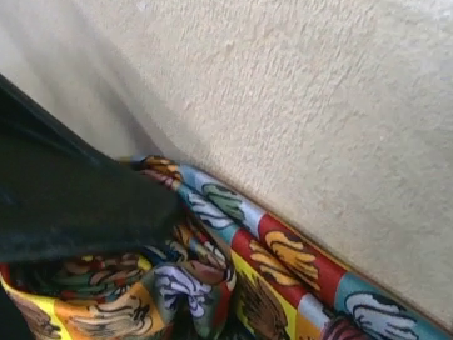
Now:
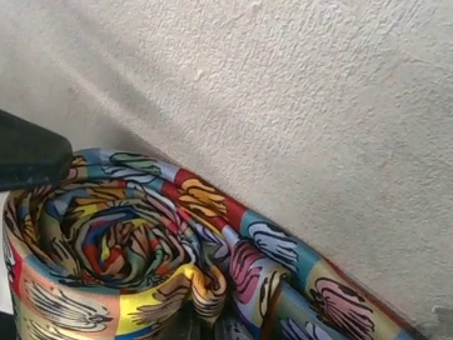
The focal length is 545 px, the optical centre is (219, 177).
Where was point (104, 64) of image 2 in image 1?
[114, 85]
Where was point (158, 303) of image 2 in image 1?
moved
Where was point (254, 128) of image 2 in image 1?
[232, 162]
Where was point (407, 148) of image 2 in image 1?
[359, 201]
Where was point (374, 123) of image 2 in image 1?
[331, 172]
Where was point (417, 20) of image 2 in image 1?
[363, 75]
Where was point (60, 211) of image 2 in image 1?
hidden
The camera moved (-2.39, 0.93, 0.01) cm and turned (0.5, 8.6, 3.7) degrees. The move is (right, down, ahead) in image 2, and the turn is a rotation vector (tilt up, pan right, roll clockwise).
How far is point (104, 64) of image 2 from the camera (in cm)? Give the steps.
Same point in image 1: (114, 85)
Lens distortion: small
Without the rotation = (114, 85) rotated by (-0.5, -8.6, -3.7) degrees = (20, 96)
Shift in x = 20 − 104 = -84 px
Pixels from centre = 20 − 219 = -199 px
Depth = (focal length × move right − pixels from centre × move ahead) ÷ shift = (545 × (-2.39) − (-199) × 0.01) ÷ (-84) = (-1302.55 − (-1.99)) ÷ (-84) = -1300.56 ÷ (-84) = 15.5 cm
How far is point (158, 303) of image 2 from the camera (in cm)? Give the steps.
Same point in image 1: it moved, so can't triangulate
Depth ≈ 12.6 cm
